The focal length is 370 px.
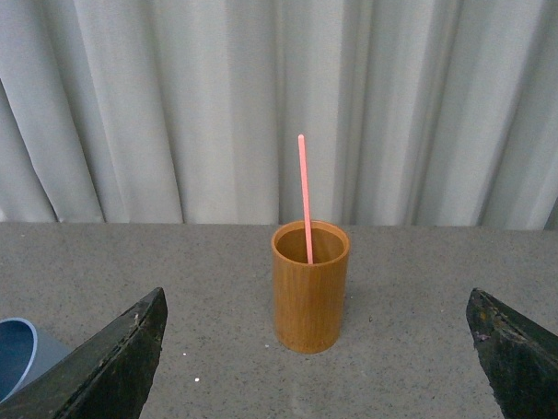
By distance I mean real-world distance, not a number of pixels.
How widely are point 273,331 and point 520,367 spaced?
0.384 meters

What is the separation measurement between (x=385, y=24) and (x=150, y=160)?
411 millimetres

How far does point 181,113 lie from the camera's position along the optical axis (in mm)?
582

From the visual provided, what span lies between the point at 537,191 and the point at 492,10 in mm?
303

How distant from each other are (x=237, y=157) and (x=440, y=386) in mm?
409

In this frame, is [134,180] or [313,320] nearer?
[313,320]

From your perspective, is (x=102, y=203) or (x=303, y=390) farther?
(x=102, y=203)

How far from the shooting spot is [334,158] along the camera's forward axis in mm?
589

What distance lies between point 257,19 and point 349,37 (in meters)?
0.129

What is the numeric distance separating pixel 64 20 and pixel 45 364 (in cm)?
46.4

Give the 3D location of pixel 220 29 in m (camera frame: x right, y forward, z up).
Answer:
(-0.078, 0.488, 0.239)

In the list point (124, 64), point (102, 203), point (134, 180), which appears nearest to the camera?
point (124, 64)

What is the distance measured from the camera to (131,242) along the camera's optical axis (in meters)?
0.606

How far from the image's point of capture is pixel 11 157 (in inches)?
23.45

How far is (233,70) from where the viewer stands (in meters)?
0.511

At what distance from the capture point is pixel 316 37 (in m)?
0.510

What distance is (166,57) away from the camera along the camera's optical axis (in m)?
0.542

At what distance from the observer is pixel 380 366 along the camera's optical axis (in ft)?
1.299

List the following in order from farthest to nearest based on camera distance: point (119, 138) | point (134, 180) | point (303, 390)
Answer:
point (134, 180)
point (119, 138)
point (303, 390)

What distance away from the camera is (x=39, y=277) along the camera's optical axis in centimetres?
53.3

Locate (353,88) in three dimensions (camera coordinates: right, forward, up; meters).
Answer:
(0.116, 0.574, 0.188)

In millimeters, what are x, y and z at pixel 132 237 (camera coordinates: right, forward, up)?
(-249, 619, -47)
